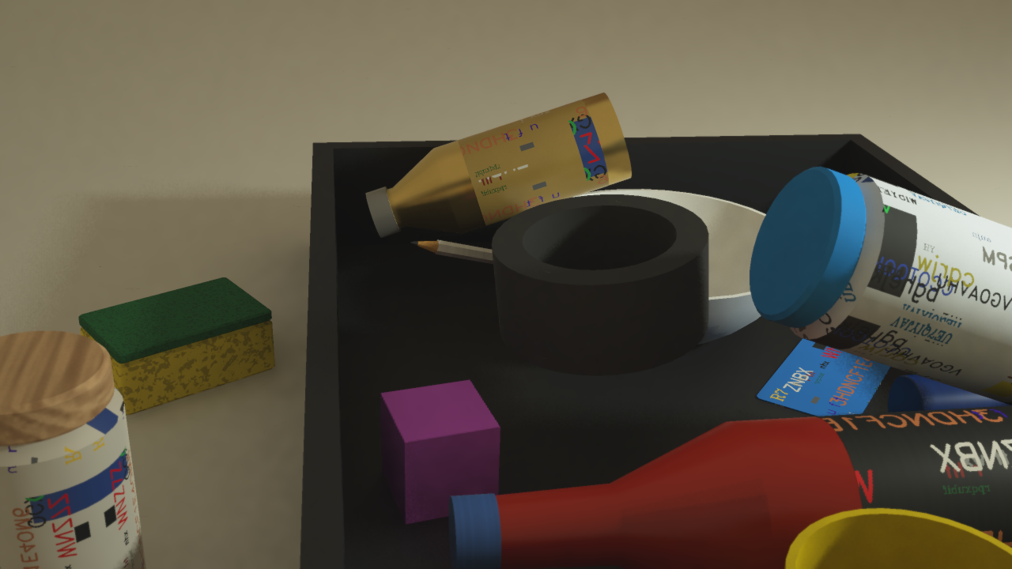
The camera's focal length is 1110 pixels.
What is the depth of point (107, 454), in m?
0.380
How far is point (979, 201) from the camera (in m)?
0.916
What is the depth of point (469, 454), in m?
0.493
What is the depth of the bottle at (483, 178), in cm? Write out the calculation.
Real size: about 16.3 cm
Edge pixels: (371, 215), (622, 133)
Size in pixels = sqrt((622 - 371)^2 + (215 - 133)^2) = 264 px
Depth = focal length * real size / size in pixels = 1110 * 16.3 / 264 = 68.5 cm
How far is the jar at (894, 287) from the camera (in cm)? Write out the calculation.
Real size: about 7.2 cm
Edge pixels: (871, 359), (924, 196)
Size in pixels = sqrt((924 - 871)^2 + (359 - 196)^2) = 171 px
Depth = focal length * real size / size in pixels = 1110 * 7.2 / 171 = 46.7 cm
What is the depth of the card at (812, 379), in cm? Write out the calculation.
Real size: about 5.3 cm
Edge pixels: (778, 368), (871, 398)
Size in pixels = sqrt((871 - 778)^2 + (398 - 368)^2) = 98 px
Depth = focal length * real size / size in pixels = 1110 * 5.3 / 98 = 60.0 cm
